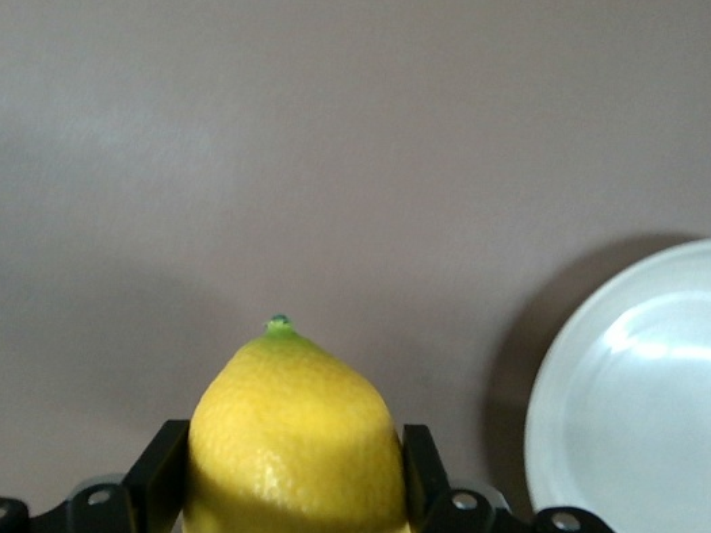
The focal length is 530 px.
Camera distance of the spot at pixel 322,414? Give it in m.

Around 0.135 metres.

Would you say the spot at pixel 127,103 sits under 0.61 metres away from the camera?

yes

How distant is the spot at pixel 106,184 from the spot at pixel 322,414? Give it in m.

It comes to 0.192 metres.

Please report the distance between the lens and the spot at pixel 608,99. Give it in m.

Its depth is about 0.277 metres.

